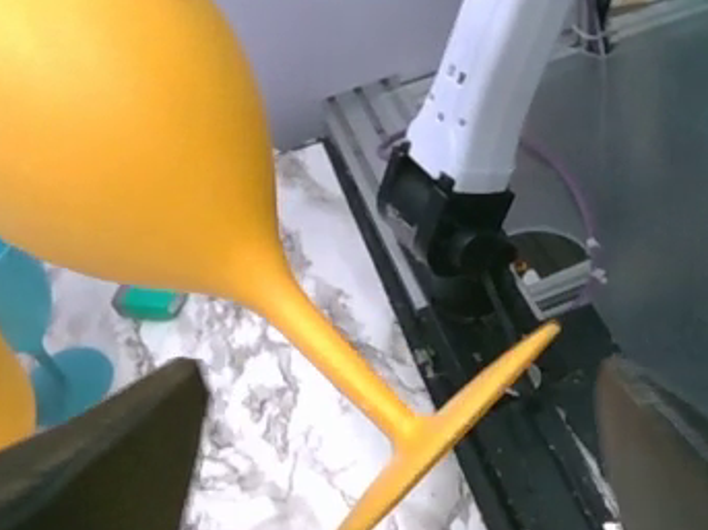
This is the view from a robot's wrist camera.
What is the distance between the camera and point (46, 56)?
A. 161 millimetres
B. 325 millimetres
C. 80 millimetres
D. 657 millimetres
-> A
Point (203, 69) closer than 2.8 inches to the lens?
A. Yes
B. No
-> B
